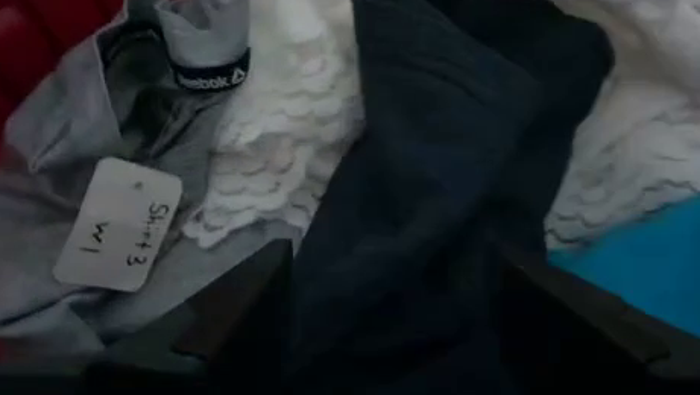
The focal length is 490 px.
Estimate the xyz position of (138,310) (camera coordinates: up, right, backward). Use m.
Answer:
(-0.046, -0.086, -0.202)

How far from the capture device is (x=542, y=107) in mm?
173

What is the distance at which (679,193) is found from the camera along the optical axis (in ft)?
0.636

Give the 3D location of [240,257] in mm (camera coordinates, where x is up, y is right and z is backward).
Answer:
(-24, -44, -201)

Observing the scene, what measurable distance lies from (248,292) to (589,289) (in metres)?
0.056

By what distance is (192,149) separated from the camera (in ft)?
0.696

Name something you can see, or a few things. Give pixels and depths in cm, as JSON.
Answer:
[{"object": "dark navy garment", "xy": [430, 205], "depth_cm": 14.9}]

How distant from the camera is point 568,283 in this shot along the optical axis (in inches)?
3.27

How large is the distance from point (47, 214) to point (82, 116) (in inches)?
1.82

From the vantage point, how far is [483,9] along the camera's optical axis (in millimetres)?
183

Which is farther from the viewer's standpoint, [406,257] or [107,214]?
[107,214]

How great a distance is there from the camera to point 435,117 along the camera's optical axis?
161 mm

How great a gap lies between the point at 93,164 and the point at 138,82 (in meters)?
0.041

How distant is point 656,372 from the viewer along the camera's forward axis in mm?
57

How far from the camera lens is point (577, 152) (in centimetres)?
20.1

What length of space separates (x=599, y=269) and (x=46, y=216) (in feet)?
0.753

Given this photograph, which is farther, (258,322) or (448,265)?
(448,265)

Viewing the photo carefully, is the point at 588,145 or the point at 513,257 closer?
the point at 513,257
